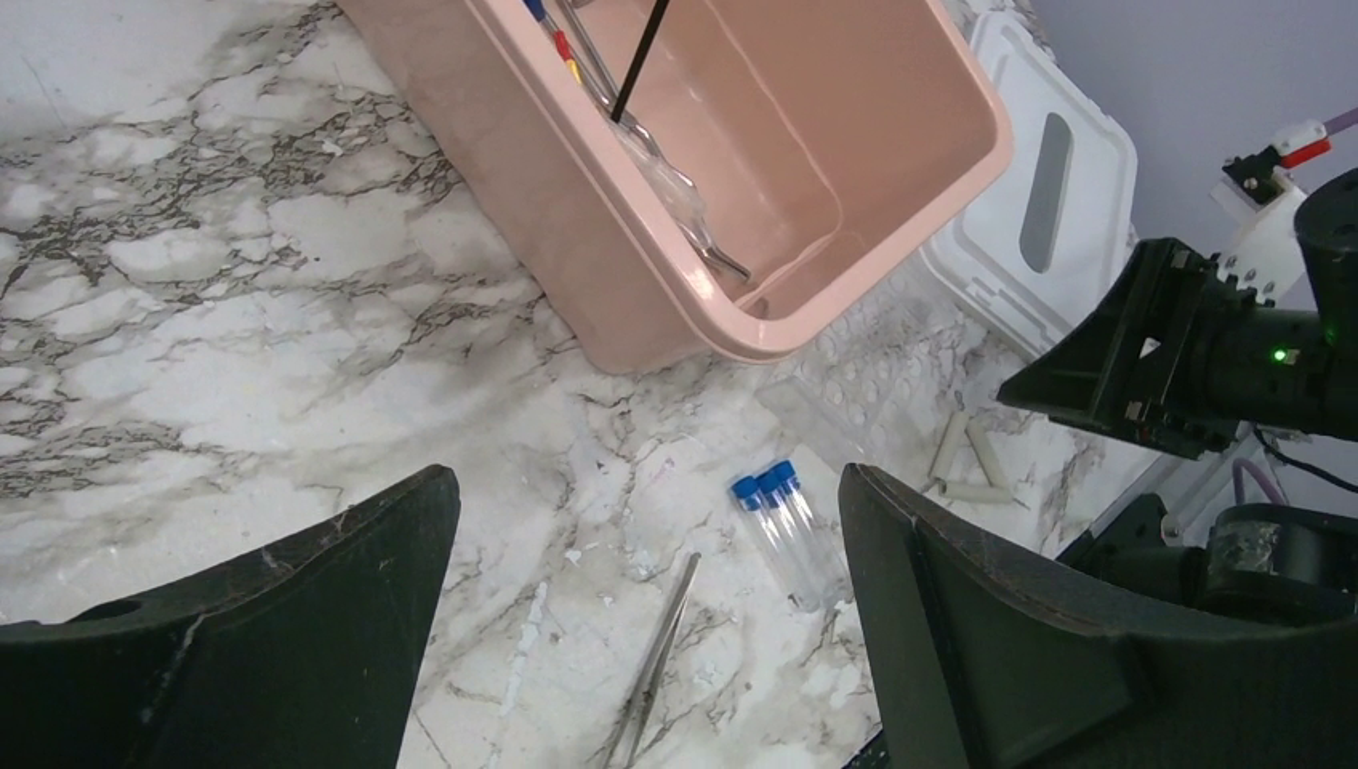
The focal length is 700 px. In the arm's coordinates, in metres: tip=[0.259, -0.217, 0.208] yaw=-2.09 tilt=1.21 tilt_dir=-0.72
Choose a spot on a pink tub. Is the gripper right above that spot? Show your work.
Pink tub: pixel (817, 103)
Where the gripper would land: (468, 542)
Gap right in the picture ≈ 0.153 m
Gap up in the picture ≈ 0.237 m
Picture right, in the arm's axes = (cos(yaw), sin(yaw)) = (cos(-2.09), sin(-2.09)) = (-0.496, -0.868)
Picture up, in the arm's axes = (-sin(yaw), cos(yaw)) = (0.868, -0.496)
Move = gap right × picture right + gap up × picture up = 0.153 × (-0.496, -0.868) + 0.237 × (0.868, -0.496) = (0.130, -0.250) m
Target = tip + move = (0.259, -0.217) + (0.130, -0.250) = (0.389, -0.467) m
Distance to move = √(0.130² + (-0.250)²) = 0.282 m
Lined up (within 0.02 m)? 0.282 ≥ 0.02, so no
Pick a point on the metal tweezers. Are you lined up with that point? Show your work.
Metal tweezers: pixel (630, 728)
Where the gripper would land: (468, 542)
Gap right in the picture ≈ 0.083 m
Gap up in the picture ≈ -0.084 m
Picture right, in the arm's axes = (cos(yaw), sin(yaw)) = (cos(-2.09), sin(-2.09)) = (-0.496, -0.868)
Picture up, in the arm's axes = (-sin(yaw), cos(yaw)) = (0.868, -0.496)
Move = gap right × picture right + gap up × picture up = 0.083 × (-0.496, -0.868) + (-0.084) × (0.868, -0.496) = (-0.114, -0.030) m
Target = tip + move = (0.259, -0.217) + (-0.114, -0.030) = (0.145, -0.247) m
Distance to move = √((-0.114)² + (-0.030)²) = 0.118 m
Lined up (within 0.02 m)? 0.118 ≥ 0.02, so no
